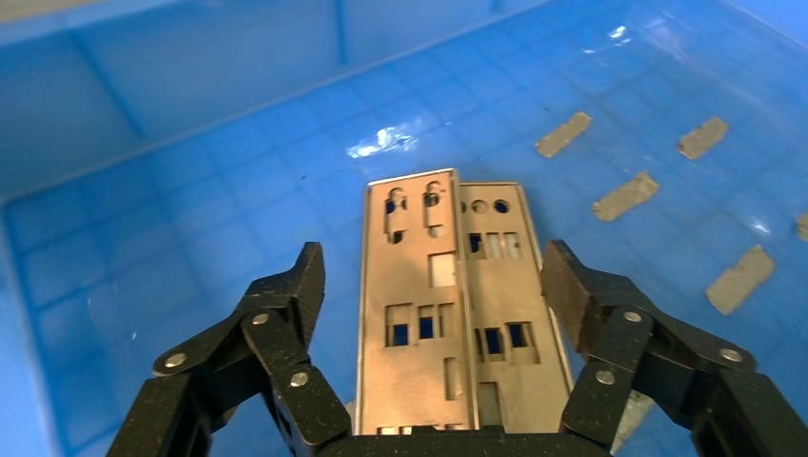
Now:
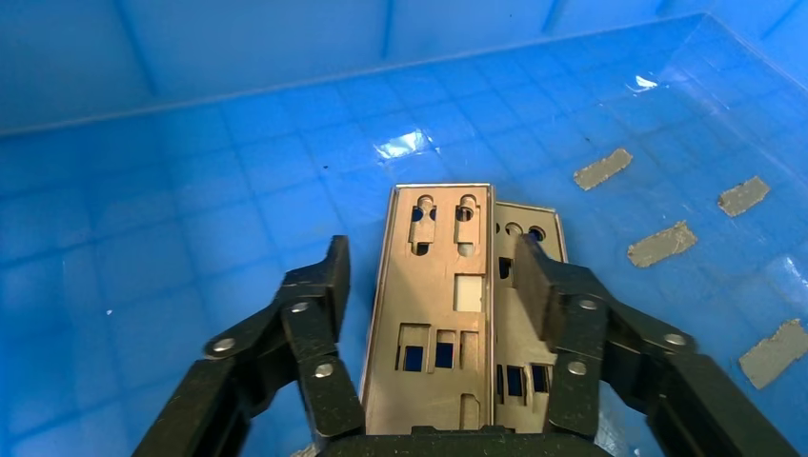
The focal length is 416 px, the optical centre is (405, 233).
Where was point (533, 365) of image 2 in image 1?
[509, 324]
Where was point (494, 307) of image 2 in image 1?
[467, 279]
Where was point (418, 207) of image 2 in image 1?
[390, 199]
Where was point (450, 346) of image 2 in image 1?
[430, 318]
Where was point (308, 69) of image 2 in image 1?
[274, 89]
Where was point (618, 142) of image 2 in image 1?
[577, 106]
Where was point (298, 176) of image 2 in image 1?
[280, 189]
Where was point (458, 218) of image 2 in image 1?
[427, 204]
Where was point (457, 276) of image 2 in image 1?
[431, 256]
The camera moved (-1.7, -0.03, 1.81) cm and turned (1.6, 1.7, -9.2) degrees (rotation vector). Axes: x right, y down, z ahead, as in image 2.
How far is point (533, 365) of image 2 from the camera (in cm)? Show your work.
Same point in image 1: (509, 324)
Lens distortion: small
Corrected for the turn = (509, 324) rotated by (-1.6, -1.7, 9.2) degrees = (480, 350)
Shift in x = 480 − 533 = -53 px
Pixels from centre = 480 − 405 = 75 px
Depth = (focal length × move right − pixels from centre × move ahead) / shift = (416 × (-1.7) − 75 × 1.81) / (-53) = (-707.2 − 135.75) / (-53) = -842.95 / (-53) = 15.9 cm
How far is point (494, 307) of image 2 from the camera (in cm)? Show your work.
Same point in image 1: (467, 279)
Lens distortion: small
Corrected for the turn = (467, 279) rotated by (-1.6, -1.7, 9.2) degrees = (446, 299)
Shift in x = 446 − 494 = -48 px
Pixels from centre = 446 − 405 = 41 px
Depth = (focal length × move right − pixels from centre × move ahead) / shift = (416 × (-1.7) − 41 × 1.81) / (-48) = (-707.2 − 74.21) / (-48) = -781.41 / (-48) = 16.3 cm
